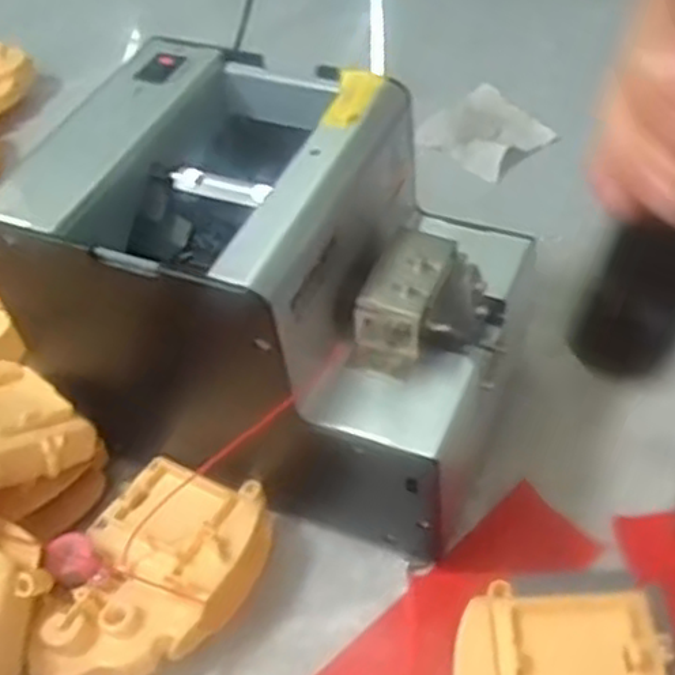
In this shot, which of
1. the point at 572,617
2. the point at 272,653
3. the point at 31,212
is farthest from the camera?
the point at 272,653

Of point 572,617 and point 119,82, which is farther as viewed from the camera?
point 119,82

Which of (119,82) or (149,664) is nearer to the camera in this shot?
(149,664)

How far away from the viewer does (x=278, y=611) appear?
35.6 cm

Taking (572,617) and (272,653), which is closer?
(572,617)

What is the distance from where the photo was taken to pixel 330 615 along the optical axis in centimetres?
35.0

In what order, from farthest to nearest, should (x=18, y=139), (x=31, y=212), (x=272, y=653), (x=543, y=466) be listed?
(x=18, y=139), (x=543, y=466), (x=272, y=653), (x=31, y=212)

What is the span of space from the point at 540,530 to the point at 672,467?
2.77 inches

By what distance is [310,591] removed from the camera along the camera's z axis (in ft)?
1.18

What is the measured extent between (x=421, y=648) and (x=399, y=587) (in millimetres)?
28

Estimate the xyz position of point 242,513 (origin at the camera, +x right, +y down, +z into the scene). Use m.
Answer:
(-0.038, 0.072, 0.353)

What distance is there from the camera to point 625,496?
0.37 metres

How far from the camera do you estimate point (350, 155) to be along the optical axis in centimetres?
32.9

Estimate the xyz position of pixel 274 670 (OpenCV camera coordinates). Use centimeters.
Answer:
(-2.5, 13.1, 33.9)

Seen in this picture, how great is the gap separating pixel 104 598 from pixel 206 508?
0.05 m

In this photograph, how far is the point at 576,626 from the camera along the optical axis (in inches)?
10.97

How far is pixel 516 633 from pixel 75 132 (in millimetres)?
248

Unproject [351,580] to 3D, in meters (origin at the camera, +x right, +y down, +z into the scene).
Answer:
(0.006, 0.102, 0.359)

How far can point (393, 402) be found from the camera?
32.2 centimetres

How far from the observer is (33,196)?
12.46 inches

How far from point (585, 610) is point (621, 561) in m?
0.08

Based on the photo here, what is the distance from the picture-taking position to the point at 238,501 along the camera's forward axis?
1.174 ft

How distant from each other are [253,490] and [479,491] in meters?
0.10
